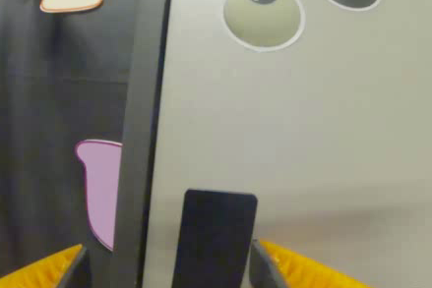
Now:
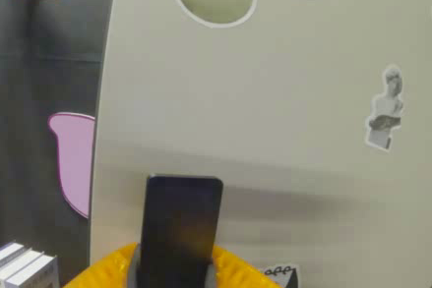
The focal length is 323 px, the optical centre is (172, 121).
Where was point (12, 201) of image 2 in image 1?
[35, 231]
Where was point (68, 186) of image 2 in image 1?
[95, 218]
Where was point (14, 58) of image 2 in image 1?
[39, 78]
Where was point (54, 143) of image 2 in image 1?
[82, 171]
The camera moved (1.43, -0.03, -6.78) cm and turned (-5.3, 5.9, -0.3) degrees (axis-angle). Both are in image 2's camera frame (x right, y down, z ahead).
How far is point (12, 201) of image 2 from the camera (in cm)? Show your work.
Same point in image 1: (35, 231)
Lens distortion: too large to triangulate
Depth ≈ 73.1 cm
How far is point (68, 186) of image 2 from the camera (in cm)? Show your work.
Same point in image 1: (95, 218)
Lens distortion: too large to triangulate
Depth ≈ 72.4 cm
